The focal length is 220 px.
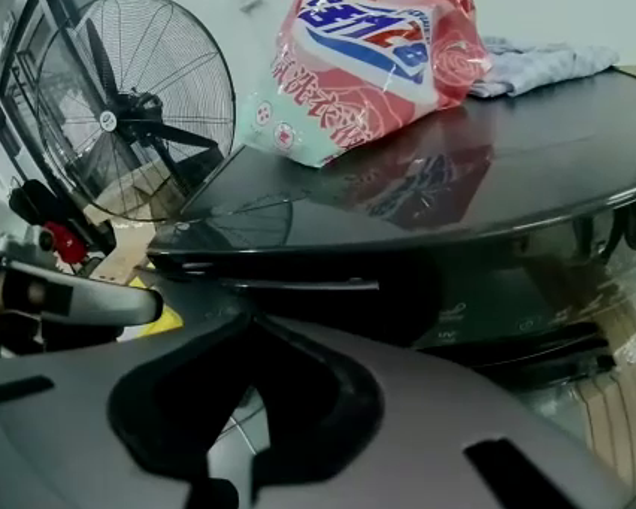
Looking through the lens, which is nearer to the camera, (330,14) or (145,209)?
(330,14)

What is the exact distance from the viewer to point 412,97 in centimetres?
15.8

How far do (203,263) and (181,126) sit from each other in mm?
658

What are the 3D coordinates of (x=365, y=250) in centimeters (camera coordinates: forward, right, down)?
(11.0, 2.2, -0.2)

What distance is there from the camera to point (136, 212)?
905 millimetres

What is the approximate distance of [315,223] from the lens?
5.17 inches

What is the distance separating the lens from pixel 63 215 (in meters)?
1.51

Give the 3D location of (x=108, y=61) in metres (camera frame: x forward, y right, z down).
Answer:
(0.317, -0.597, -0.561)

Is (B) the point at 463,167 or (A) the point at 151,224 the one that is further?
(A) the point at 151,224

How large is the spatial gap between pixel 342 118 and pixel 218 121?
0.56 meters

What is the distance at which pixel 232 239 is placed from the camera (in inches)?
5.75

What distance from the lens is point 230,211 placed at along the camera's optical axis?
176 mm

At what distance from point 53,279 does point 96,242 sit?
3.20 m

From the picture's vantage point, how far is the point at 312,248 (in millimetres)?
119

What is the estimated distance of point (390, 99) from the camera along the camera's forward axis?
0.15 metres

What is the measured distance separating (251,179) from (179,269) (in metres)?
0.11

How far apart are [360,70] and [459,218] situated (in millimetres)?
131

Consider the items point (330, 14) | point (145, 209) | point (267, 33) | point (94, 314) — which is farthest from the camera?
point (145, 209)

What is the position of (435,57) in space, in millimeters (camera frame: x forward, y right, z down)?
(156, 120, -168)

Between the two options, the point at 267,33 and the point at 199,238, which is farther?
the point at 267,33

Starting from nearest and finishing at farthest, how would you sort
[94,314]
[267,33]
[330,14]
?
[94,314] < [330,14] < [267,33]

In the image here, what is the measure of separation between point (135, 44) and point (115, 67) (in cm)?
10.5

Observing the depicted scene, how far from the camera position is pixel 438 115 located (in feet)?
0.58
